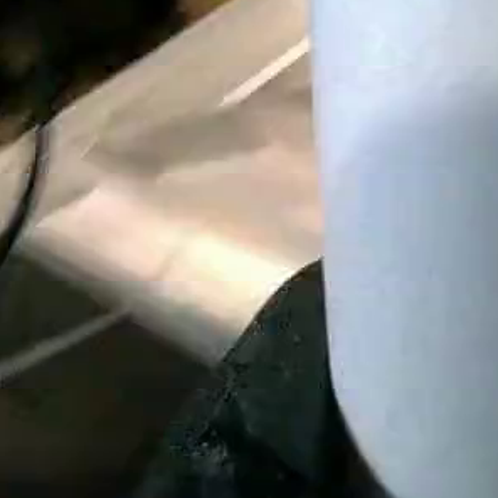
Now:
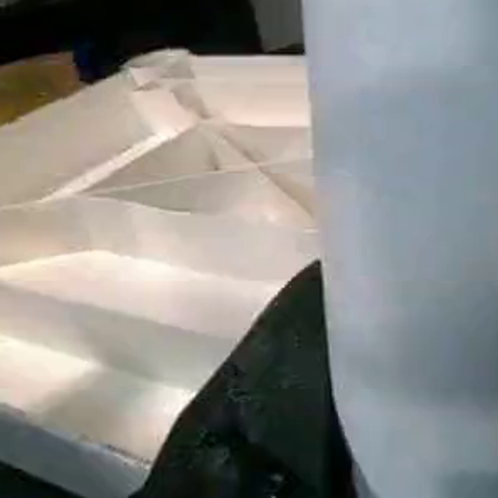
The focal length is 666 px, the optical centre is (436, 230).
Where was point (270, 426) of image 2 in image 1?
on the gripper
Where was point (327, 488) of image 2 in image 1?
on the gripper
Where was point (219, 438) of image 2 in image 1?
on the gripper
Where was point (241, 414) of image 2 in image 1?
on the gripper
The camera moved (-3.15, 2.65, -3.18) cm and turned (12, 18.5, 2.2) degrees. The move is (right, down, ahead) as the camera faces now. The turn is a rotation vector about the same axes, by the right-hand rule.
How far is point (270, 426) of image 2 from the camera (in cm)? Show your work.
Match in image 1: it moves with the camera, so can't triangulate
Estimated depth ≈ 6.5 cm
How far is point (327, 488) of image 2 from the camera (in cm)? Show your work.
Match in image 1: it moves with the camera, so can't triangulate
Estimated depth ≈ 6.4 cm
